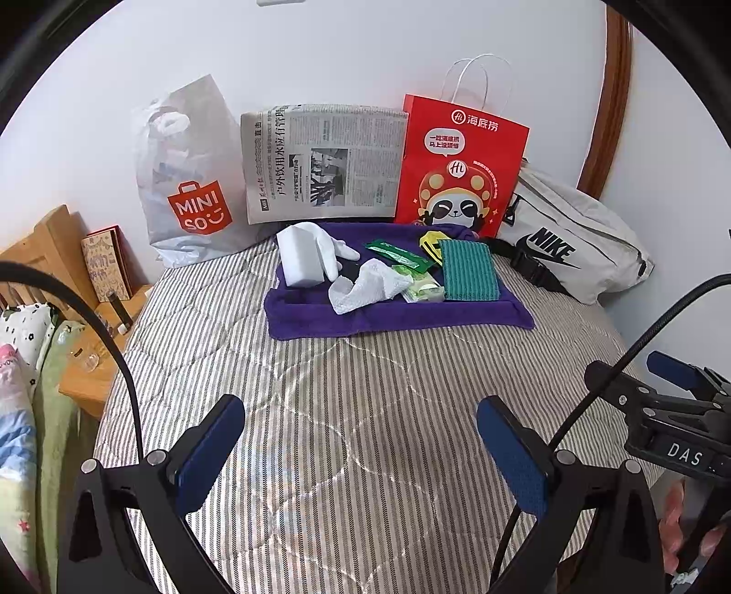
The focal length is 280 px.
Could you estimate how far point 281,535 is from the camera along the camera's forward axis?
0.19 metres

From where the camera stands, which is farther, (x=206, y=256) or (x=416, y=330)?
(x=206, y=256)

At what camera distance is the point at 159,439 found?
0.755ft

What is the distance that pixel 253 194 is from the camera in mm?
374

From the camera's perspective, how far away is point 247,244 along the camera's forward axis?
459mm

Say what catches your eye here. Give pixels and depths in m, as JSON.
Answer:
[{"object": "newspaper", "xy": [320, 160], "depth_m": 0.406}, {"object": "crumpled white cloth", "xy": [366, 288], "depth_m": 0.338}, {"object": "bed", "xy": [347, 411], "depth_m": 0.284}, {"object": "grey Nike pouch", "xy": [571, 238], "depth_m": 0.413}, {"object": "purple towel", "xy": [398, 315], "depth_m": 0.349}, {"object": "white sponge block", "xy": [297, 261], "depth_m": 0.356}]

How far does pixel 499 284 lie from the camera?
401 millimetres

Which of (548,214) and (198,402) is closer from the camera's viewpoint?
(198,402)

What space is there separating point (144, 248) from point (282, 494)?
0.70m

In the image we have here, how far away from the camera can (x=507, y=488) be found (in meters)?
0.23

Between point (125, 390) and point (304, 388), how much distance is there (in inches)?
9.63

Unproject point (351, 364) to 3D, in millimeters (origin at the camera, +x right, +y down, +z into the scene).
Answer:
(-11, 56, 325)

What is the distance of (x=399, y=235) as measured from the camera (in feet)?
1.62

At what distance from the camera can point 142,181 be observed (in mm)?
285

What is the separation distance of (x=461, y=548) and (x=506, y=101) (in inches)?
28.61

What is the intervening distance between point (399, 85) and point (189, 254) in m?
0.48

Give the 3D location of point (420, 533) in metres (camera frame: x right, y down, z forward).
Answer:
(0.055, 0.200, 0.198)

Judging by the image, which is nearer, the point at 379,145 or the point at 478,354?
the point at 478,354
